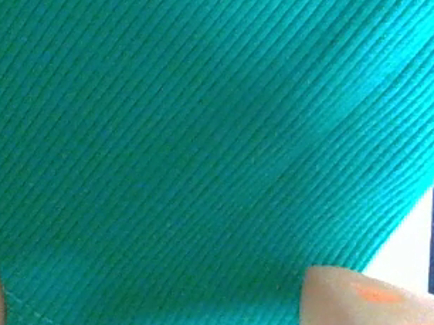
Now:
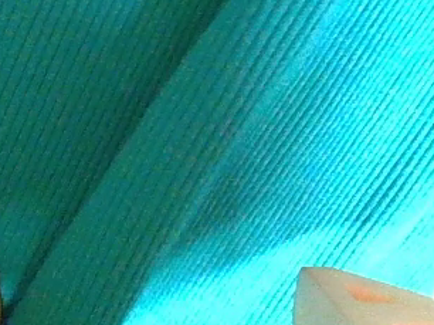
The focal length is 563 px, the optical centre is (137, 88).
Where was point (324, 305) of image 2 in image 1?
on the gripper
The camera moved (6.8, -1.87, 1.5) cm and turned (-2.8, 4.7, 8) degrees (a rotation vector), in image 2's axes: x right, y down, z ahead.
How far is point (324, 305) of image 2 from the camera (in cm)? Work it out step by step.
In image 1: it moves with the camera, so can't triangulate
Depth by eye ~ 8.2 cm
